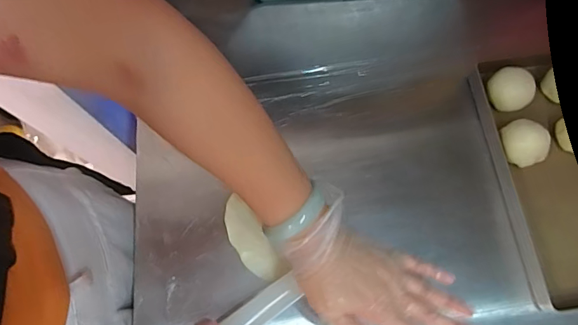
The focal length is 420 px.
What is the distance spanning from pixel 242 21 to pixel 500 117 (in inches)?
14.08

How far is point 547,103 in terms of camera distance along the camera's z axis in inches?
19.79

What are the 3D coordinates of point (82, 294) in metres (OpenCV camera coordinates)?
(-0.172, 0.110, 0.352)

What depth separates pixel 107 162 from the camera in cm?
79.7

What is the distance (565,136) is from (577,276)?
0.154 m

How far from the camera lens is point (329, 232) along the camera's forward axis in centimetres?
34.2

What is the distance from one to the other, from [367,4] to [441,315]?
1.348 ft

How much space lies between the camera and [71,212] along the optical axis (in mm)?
400

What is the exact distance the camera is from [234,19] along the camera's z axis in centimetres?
58.3

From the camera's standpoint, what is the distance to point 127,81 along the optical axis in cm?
23.2

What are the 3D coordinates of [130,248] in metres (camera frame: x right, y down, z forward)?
(-0.180, 0.098, 0.480)

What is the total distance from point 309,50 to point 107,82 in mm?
462

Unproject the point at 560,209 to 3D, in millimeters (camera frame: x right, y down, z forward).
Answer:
(301, 52, 468)

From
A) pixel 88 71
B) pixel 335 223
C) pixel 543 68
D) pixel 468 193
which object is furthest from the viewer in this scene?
pixel 468 193

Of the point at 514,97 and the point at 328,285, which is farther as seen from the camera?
the point at 514,97

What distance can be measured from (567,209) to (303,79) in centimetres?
33.1

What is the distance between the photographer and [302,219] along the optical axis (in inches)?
12.85

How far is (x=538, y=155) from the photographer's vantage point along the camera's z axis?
1.502 ft

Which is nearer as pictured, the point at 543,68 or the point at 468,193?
the point at 543,68

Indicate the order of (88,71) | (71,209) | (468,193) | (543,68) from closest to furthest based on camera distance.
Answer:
(88,71)
(71,209)
(543,68)
(468,193)

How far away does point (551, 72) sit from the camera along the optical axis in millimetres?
500

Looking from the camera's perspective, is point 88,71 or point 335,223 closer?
point 88,71

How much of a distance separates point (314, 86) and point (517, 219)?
27.3 cm
